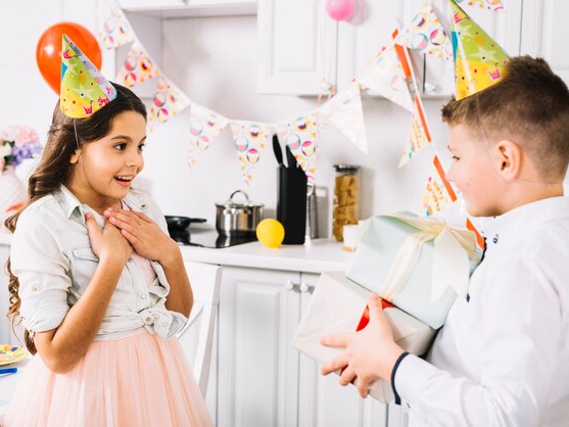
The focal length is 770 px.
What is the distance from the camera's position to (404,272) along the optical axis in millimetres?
1236

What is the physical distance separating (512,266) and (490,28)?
142cm

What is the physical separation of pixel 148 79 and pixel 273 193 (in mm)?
638

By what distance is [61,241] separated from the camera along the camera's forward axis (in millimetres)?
1434

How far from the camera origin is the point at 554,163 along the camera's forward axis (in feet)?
3.81

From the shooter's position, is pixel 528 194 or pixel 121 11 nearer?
pixel 528 194

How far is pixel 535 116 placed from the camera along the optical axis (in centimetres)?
115

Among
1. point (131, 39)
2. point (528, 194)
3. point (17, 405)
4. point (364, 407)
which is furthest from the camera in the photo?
point (131, 39)

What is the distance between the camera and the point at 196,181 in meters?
3.11

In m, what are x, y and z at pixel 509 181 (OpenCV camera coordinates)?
(0.34, -0.05, 1.17)

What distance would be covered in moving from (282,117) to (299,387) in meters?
1.04

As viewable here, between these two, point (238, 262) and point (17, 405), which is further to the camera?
point (238, 262)

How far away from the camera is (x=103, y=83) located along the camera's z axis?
1462mm

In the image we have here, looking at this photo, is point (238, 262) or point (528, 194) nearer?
point (528, 194)

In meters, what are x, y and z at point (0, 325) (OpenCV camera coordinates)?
(-1.07, 0.42, 2.89)

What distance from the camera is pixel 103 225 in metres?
1.53

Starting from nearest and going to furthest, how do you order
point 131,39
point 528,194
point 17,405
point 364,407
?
point 528,194 → point 17,405 → point 364,407 → point 131,39

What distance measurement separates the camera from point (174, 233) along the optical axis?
284cm

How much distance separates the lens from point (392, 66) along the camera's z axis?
242 cm

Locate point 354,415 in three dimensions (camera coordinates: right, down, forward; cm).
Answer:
(22, 62, 238)

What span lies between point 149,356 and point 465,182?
0.70m

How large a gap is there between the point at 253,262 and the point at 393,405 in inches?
24.2

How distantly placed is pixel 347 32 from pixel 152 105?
2.88 ft
